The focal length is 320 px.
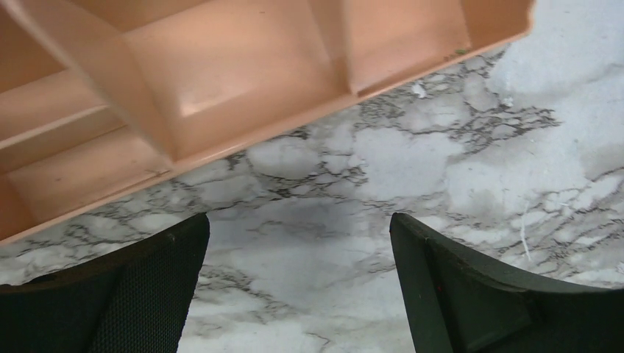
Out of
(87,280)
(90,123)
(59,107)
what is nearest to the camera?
(87,280)

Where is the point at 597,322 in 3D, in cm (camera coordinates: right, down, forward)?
(4.2, 2.1, 4.7)

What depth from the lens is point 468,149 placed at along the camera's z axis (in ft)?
0.610

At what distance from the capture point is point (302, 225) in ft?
0.596

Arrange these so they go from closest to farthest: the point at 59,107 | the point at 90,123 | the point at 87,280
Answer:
the point at 87,280 < the point at 90,123 < the point at 59,107

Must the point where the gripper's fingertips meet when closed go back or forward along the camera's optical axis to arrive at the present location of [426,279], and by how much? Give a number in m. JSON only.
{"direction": "back", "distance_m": 0.045}

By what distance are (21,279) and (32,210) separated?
0.041m

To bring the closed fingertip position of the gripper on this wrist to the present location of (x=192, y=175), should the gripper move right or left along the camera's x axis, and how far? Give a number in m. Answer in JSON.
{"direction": "left", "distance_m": 0.058}

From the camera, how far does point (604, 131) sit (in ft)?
0.639

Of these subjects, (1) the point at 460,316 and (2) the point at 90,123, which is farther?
(2) the point at 90,123

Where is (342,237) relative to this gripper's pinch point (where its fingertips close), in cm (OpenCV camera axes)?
(2.3, 1.4, 3.7)

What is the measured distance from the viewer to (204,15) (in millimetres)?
151

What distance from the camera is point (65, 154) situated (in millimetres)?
152

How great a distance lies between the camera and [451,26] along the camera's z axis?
0.169m

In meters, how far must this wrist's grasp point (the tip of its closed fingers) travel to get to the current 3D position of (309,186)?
0.033

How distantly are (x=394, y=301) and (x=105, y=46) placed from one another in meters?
0.196

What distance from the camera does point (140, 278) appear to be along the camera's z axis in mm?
89

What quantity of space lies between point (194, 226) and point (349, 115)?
98 millimetres

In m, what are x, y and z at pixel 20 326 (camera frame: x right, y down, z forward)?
(-0.049, 0.024, 0.053)

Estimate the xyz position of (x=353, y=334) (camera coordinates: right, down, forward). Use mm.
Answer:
(24, 96, 199)

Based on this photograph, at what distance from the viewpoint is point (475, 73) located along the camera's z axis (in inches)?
7.01

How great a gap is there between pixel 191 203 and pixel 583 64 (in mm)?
238

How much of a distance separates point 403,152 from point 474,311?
11.7 cm

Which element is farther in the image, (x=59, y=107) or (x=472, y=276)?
(x=59, y=107)

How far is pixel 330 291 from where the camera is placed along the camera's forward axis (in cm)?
19.1

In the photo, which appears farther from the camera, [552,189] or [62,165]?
[552,189]

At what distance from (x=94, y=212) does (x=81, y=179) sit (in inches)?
0.77
